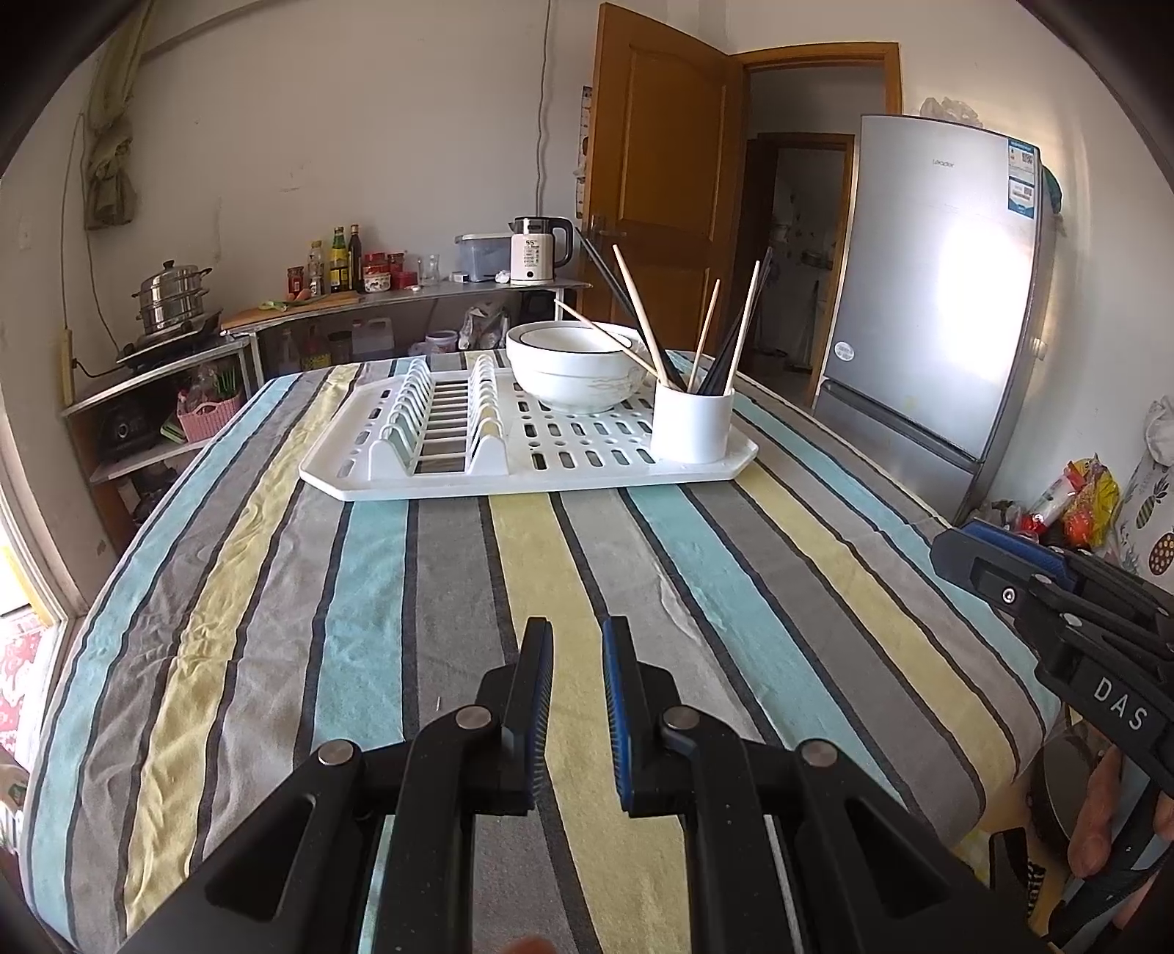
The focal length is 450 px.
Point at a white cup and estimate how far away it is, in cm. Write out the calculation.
Position in the image: (690, 425)
Edge pixels: (653, 421), (728, 429)
Span in the image = √((728 - 653)² + (429 - 421)²) = 75 px
Real span ≈ 6.4 cm
Distance = focal length · real span / span in the image = 450 · 6.4 / 75 = 38.4 cm
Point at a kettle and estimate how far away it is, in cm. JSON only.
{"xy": [532, 243], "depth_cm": 125.4}
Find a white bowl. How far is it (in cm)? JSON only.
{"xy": [564, 362], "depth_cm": 39.2}
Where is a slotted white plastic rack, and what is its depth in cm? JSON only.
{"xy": [413, 435], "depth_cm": 37.6}
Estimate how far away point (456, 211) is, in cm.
142.1
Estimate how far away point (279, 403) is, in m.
0.483
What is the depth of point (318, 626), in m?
0.210
